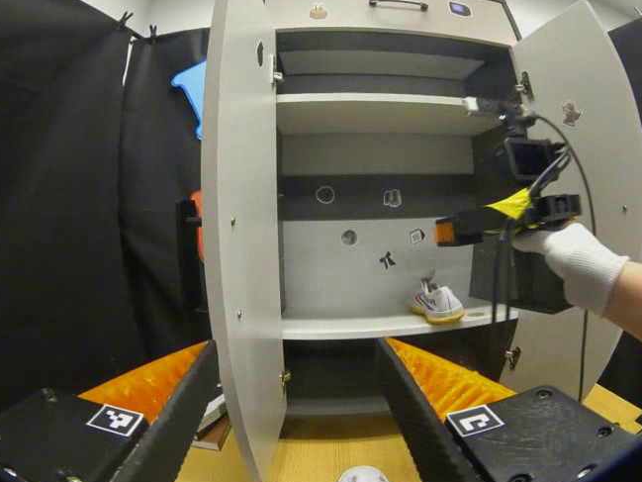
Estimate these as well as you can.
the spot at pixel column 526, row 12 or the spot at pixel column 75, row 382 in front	the spot at pixel column 75, row 382
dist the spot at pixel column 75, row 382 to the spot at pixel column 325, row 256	893 millimeters
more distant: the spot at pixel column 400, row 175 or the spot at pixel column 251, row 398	the spot at pixel column 400, row 175
